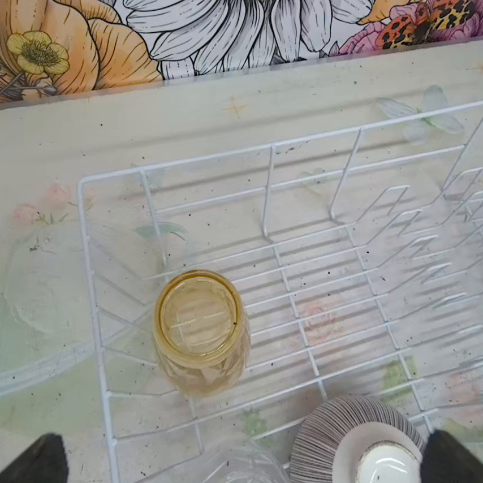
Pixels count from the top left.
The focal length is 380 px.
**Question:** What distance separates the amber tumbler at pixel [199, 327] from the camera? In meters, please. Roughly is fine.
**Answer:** The amber tumbler at pixel [199, 327] sits about 0.26 m away.

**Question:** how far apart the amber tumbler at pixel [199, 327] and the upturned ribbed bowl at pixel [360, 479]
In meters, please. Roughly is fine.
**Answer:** Looks like 0.14 m.

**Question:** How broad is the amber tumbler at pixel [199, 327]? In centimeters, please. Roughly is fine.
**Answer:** About 6 cm, judging by the image.

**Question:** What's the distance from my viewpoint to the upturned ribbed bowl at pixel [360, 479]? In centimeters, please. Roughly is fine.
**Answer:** Its depth is about 25 cm.

